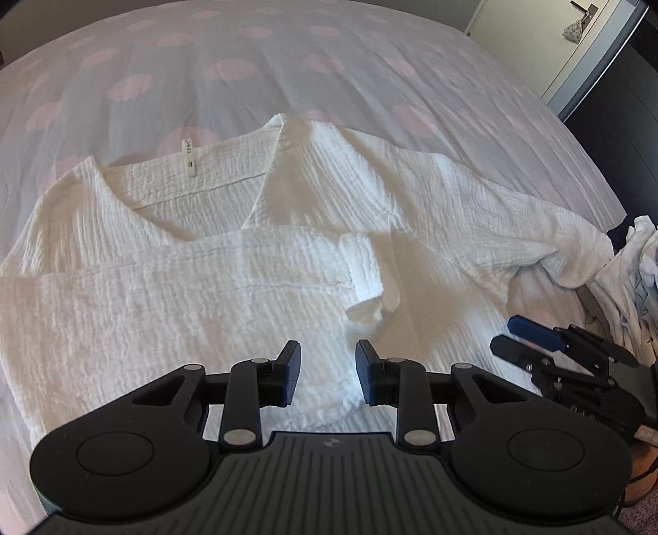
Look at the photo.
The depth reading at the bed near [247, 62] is 36.9 centimetres.
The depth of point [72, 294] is 17.6 centimetres.
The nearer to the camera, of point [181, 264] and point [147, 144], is point [181, 264].
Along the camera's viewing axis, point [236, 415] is 6.9 centimetres out.
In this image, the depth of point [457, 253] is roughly 28.7 centimetres.
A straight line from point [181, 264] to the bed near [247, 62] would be 35.7 centimetres long.
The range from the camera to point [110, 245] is 20.5 centimetres.
